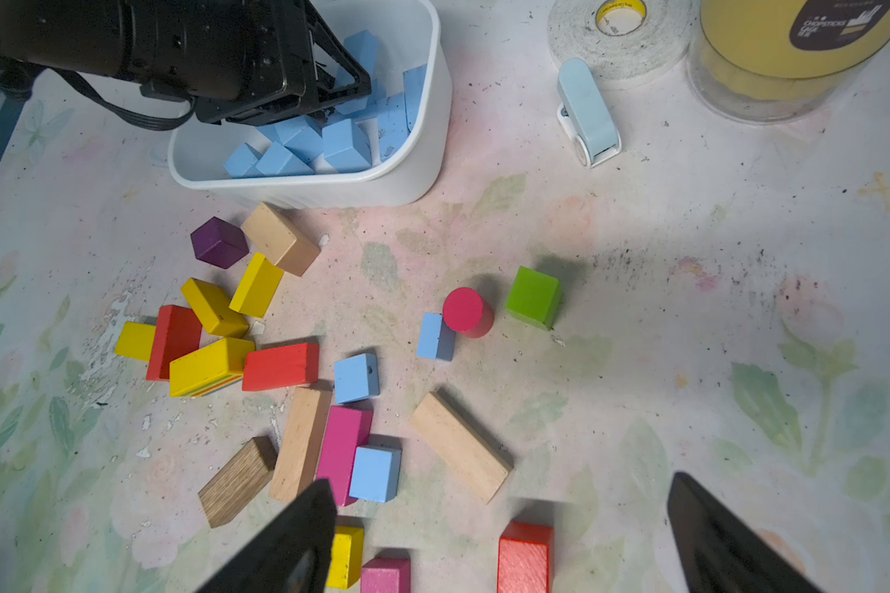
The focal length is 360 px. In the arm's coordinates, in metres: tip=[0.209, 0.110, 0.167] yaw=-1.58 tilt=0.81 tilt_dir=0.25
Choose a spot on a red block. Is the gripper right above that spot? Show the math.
Red block: pixel (525, 543)
Going straight down, the gripper lands at: (556, 441)
Error right in the image: about -0.018 m
Error up in the image: about -0.049 m
Image right, in the arm's axes = (cos(yaw), sin(yaw)) = (cos(-1.58), sin(-1.58)) = (-0.009, -1.000)
Image up, in the arm's axes = (-sin(yaw), cos(yaw)) = (1.000, -0.009)
Move = error right * image right + error up * image up = -0.018 * (-0.009, -1.000) + (-0.049) * (1.000, -0.009) = (-0.049, 0.018) m
New position = tip + move = (0.209, 0.110) + (-0.049, 0.018) = (0.160, 0.128) m
Length of the move = sqrt((-0.049)^2 + 0.018^2) = 0.052 m
Lined up (within 0.02 m)? 0.052 >= 0.02, so no
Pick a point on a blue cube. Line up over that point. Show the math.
Blue cube: pixel (354, 370)
Going straight down, the gripper lands at: (556, 441)
Error right in the image: about -0.147 m
Error up in the image: about 0.045 m
Image right, in the arm's axes = (cos(yaw), sin(yaw)) = (cos(-1.58), sin(-1.58)) = (-0.009, -1.000)
Image up, in the arm's axes = (-sin(yaw), cos(yaw)) = (1.000, -0.009)
Move = error right * image right + error up * image up = -0.147 * (-0.009, -1.000) + 0.045 * (1.000, -0.009) = (0.046, 0.147) m
New position = tip + move = (0.209, 0.110) + (0.046, 0.147) = (0.255, 0.257) m
Length of the move = sqrt(0.046^2 + 0.147^2) = 0.154 m
Already lined up (within 0.02 m)? 0.154 >= 0.02, so no
